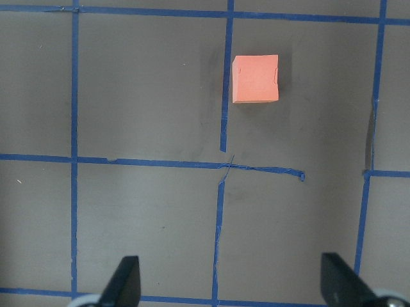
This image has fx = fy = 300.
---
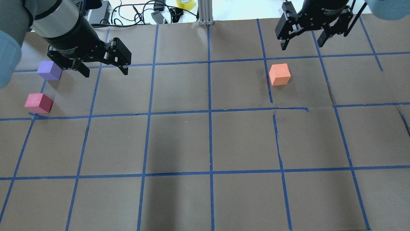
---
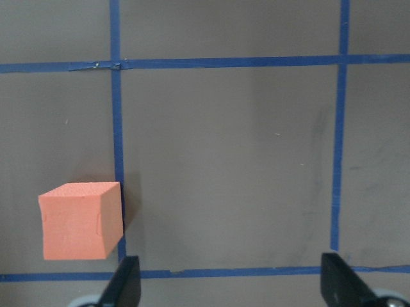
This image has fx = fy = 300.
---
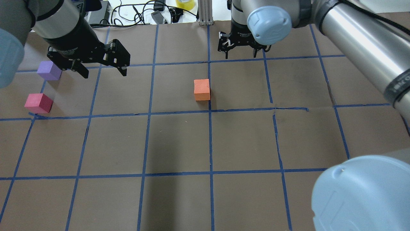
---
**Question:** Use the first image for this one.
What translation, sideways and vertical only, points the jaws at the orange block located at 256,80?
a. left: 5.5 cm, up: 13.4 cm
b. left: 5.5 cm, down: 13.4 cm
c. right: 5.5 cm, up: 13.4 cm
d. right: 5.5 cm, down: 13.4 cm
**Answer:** c

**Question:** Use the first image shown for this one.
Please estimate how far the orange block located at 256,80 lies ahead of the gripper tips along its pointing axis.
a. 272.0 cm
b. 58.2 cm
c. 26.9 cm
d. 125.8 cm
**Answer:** c

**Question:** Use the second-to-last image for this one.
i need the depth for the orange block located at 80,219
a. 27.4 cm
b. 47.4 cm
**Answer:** a

